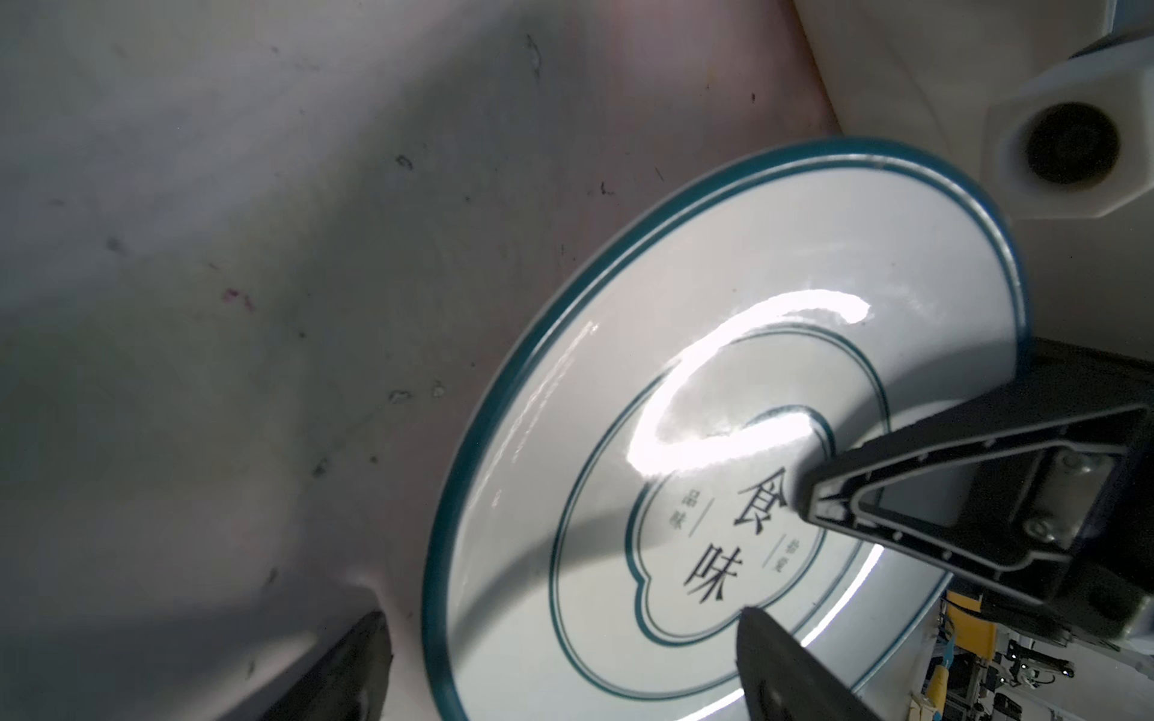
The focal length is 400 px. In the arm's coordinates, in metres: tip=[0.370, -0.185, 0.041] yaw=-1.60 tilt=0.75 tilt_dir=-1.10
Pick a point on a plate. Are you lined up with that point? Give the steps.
Plate: pixel (624, 498)
Spot straight below the gripper: (548, 599)
Offset right in the picture ≈ 0.020 m
Offset up in the picture ≈ 0.021 m
Picture right, in the arm's axes = (cos(yaw), sin(yaw)) = (cos(-1.60), sin(-1.60)) = (-0.029, -1.000)
Picture up, in the arm's axes = (-sin(yaw), cos(yaw)) = (1.000, -0.029)
Move = offset right * picture right + offset up * picture up = 0.020 * (-0.029, -1.000) + 0.021 * (1.000, -0.029) = (0.020, -0.021) m
Goal = tip + move = (0.370, -0.185) + (0.020, -0.021) = (0.390, -0.206) m
Length of the move = sqrt(0.020^2 + (-0.021)^2) = 0.029 m
Lined up (within 0.02 m)? 0.029 >= 0.02, so no
